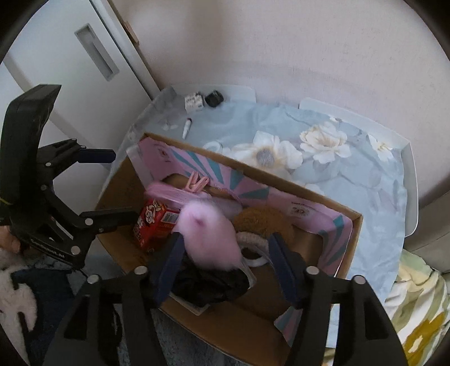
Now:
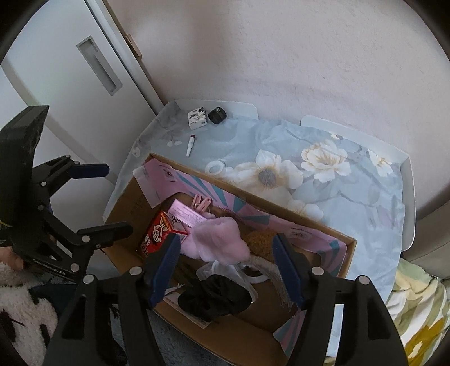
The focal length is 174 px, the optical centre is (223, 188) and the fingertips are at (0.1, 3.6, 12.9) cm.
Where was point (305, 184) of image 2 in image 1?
[304, 165]
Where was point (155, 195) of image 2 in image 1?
[149, 175]
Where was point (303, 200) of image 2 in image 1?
[303, 180]
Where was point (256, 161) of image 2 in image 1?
[253, 142]
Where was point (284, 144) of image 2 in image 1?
[283, 126]
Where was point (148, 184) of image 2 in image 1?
[142, 164]
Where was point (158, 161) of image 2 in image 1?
[152, 139]
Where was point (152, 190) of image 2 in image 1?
[146, 170]
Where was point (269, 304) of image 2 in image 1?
[269, 289]
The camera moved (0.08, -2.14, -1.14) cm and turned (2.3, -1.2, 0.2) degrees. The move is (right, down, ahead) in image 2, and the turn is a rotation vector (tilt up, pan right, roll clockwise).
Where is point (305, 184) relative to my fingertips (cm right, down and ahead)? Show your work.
Match in image 1: (304, 165)
Lens distortion: too large to triangulate
Depth ≈ 27.0 cm
Right of the camera ≈ 13.6 cm
Down from the camera ≈ -0.7 cm
Offset = (right, down, depth) - fingertips = (13.6, -0.7, 27.0) - (0.1, 3.6, 12.9) = (13.5, -4.3, 14.1) cm
Between the fingers? no
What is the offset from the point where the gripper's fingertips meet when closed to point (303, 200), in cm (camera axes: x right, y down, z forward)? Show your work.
Match in image 1: (303, 180)
Lens distortion: too large to triangulate
Depth ≈ 25.8 cm
Right of the camera ≈ 12.8 cm
Down from the camera ≈ 1.9 cm
Offset = (right, down, depth) - fingertips = (12.8, 1.9, 25.8) - (0.1, 3.6, 12.9) = (12.7, -1.7, 12.9) cm
Between the fingers? no
